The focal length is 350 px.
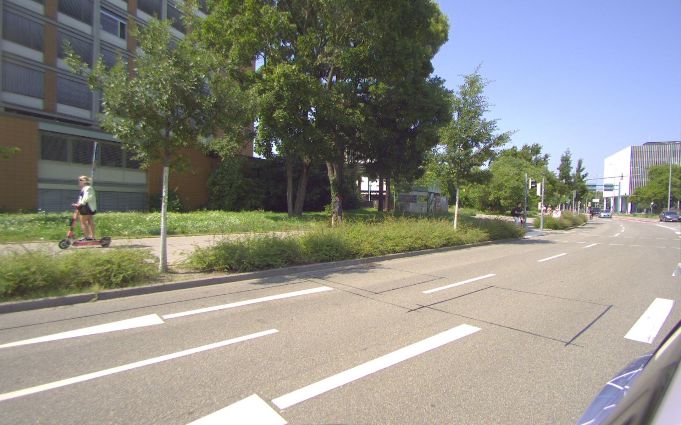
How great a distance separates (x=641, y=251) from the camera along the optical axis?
12269mm

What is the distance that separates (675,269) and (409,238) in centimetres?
661

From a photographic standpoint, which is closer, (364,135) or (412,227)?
(412,227)

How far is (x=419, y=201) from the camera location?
31879 mm

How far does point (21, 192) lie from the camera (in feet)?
56.2

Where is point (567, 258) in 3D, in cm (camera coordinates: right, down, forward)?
(698, 145, 1059)

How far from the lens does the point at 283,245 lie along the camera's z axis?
848cm

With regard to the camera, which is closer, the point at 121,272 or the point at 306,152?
the point at 121,272

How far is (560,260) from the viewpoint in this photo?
1014 cm

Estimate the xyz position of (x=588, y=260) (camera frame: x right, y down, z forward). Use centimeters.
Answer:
(733, 144, 1021)

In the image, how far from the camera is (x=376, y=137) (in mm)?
18422

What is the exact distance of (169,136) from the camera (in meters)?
7.12

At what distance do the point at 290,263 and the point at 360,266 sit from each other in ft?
5.77

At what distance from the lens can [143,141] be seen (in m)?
6.75

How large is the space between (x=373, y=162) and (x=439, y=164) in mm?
6894

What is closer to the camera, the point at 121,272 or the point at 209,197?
the point at 121,272

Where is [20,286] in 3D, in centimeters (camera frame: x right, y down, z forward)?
(-479, 114, 535)

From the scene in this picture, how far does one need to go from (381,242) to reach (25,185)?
17919 millimetres

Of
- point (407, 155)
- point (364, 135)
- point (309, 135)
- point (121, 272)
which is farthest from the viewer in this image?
point (407, 155)

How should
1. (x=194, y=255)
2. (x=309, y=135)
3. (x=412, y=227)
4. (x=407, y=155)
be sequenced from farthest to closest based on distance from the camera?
(x=407, y=155), (x=309, y=135), (x=412, y=227), (x=194, y=255)

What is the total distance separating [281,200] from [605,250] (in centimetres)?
2405

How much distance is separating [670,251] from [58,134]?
2764 cm

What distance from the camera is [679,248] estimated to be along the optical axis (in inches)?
531
